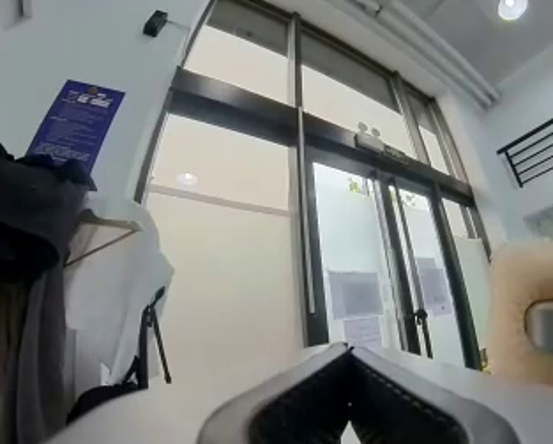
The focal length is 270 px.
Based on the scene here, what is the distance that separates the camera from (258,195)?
67.65 inches

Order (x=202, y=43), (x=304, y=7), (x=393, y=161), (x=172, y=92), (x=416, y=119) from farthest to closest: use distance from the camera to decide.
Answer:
(x=416, y=119), (x=304, y=7), (x=393, y=161), (x=202, y=43), (x=172, y=92)

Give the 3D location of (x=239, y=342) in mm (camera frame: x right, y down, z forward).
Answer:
(-204, 608, 1317)

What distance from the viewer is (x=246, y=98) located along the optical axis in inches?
71.24

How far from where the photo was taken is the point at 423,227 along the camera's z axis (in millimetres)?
2274

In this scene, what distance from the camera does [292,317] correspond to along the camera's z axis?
1477 millimetres

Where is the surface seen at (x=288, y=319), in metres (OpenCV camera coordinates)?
(0.057, 0.550, 1.465)

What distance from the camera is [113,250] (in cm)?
69.9

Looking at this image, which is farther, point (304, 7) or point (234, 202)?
point (304, 7)

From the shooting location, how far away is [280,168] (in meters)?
1.88

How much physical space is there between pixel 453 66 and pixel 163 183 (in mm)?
4516

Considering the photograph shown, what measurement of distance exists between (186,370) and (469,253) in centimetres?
288.9

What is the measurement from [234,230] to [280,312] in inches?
20.75

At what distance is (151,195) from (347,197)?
1350mm

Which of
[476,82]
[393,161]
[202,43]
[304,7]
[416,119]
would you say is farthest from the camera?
[476,82]

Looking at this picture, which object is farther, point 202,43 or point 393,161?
point 393,161

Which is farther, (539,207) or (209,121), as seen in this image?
(539,207)

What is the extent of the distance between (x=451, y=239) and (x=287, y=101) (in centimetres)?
207.7

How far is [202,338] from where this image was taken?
4.126 feet

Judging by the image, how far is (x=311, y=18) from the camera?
279.9 cm

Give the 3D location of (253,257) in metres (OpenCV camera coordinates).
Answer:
(-0.134, 0.201, 1.539)

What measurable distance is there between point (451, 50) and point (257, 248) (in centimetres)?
413.3

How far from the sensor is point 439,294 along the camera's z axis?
6.575 feet
